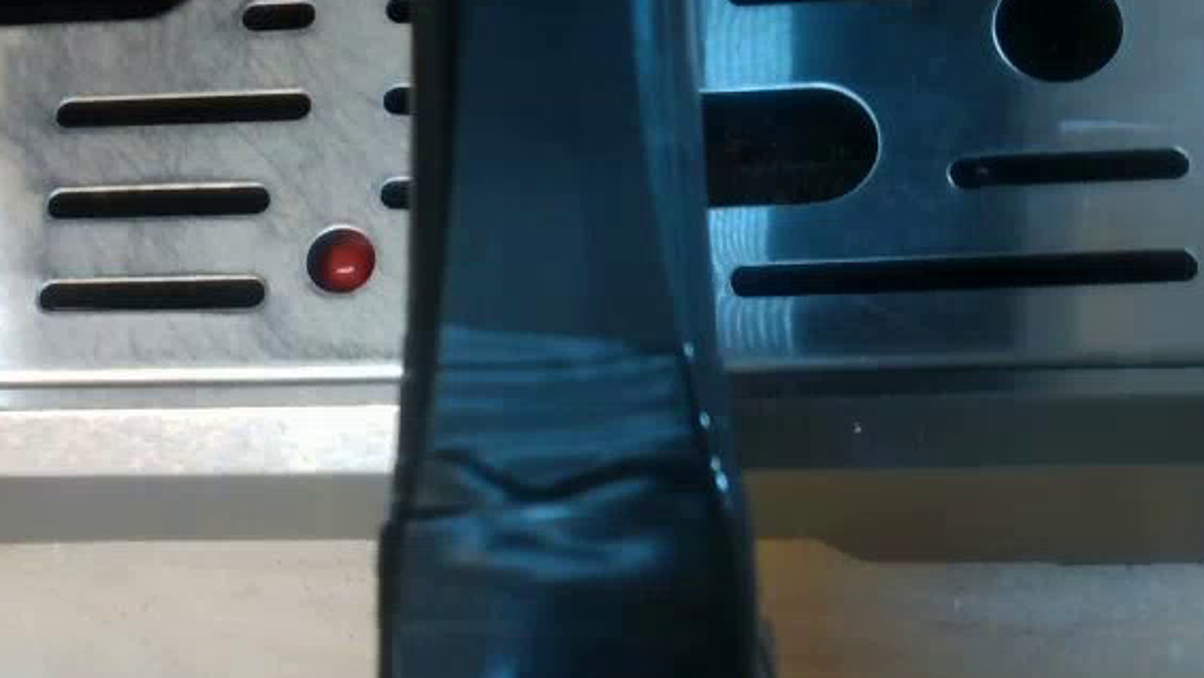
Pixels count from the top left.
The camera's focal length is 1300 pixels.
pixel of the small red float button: [342, 259]
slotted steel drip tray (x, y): [964, 169]
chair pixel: No chair visible
